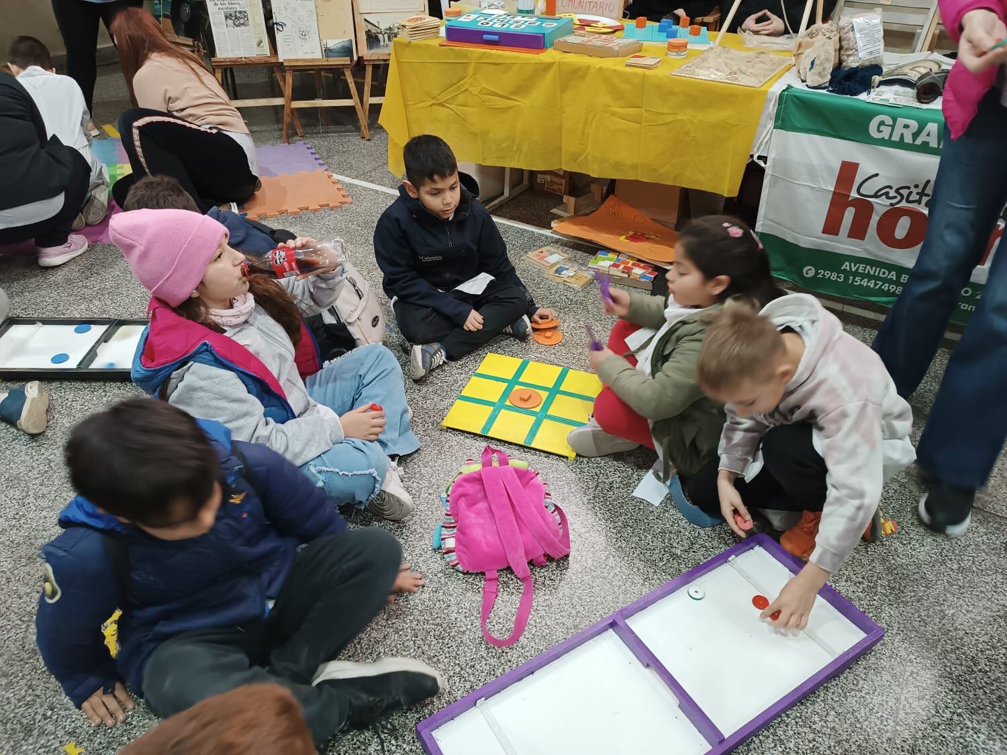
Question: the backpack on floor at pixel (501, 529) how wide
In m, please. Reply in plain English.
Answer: In reality, the backpack on floor at pixel (501, 529) is 0.29 m wide.

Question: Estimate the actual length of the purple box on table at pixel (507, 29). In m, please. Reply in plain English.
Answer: Taking its longest dimension, the purple box on table at pixel (507, 29) measures about 0.42 m.

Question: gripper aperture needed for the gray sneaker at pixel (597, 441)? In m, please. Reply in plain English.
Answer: The gray sneaker at pixel (597, 441) is roughly 0.08 m across.

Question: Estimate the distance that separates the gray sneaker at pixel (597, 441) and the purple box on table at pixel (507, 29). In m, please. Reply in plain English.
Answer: Straight-line distance, the gray sneaker at pixel (597, 441) to the purple box on table at pixel (507, 29): 1.46 m.

